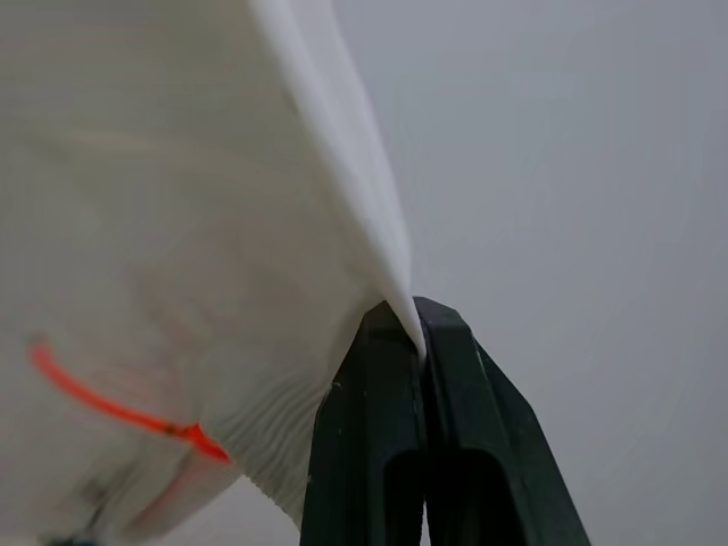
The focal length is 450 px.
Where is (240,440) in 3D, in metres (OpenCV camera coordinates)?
(-0.026, 0.037, 0.098)

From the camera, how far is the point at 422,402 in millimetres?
67

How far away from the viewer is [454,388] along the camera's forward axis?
0.066 meters

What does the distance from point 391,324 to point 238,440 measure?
0.158 ft

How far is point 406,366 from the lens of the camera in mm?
69

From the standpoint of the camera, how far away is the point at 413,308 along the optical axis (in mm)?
79

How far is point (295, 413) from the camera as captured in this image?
0.096 metres

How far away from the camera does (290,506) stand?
0.089 m

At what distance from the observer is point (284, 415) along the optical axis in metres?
0.097

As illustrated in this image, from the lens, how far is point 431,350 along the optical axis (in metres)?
0.072

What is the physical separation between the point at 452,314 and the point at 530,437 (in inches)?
0.97

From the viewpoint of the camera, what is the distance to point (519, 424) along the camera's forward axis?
64 mm

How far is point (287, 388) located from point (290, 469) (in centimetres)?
1.7

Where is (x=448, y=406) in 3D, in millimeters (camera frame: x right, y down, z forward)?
(13, 19, 64)

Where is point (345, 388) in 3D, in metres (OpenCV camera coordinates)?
(-0.002, 0.018, 0.068)
